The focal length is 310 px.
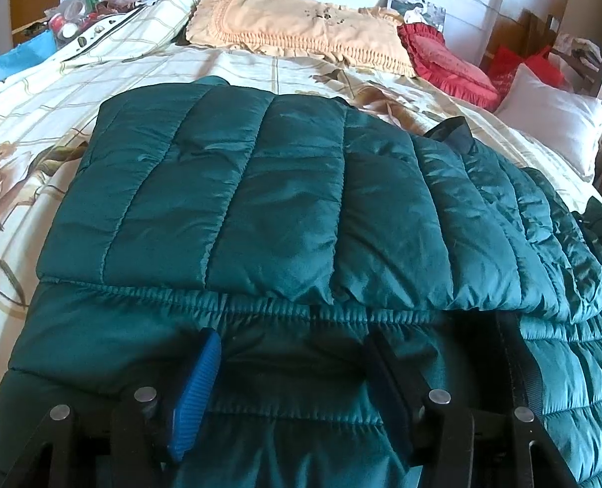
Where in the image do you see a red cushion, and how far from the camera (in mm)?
(443, 59), 752 mm

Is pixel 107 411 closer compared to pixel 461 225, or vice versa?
pixel 107 411

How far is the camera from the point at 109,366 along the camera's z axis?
8.5 cm

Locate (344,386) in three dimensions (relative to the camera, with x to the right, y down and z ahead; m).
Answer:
(0.016, 0.050, 0.098)

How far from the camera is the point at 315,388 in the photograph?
9.6 cm

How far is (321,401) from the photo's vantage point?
93 mm

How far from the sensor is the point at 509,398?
0.296 feet

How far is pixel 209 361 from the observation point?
0.090 metres

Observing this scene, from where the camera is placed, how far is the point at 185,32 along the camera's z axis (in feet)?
2.174

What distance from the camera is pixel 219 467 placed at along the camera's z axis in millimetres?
72

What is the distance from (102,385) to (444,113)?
0.568 meters

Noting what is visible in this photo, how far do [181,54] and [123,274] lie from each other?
551mm

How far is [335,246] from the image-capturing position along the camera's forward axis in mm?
121

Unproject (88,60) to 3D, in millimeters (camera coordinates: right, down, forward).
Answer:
(-450, -410, 452)

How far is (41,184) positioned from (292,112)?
0.210 metres

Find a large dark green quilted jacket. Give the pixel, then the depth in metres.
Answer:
[274, 208], 0.128 metres

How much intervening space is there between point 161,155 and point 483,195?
0.653 feet

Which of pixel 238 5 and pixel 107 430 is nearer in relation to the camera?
pixel 107 430

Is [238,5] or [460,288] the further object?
[238,5]
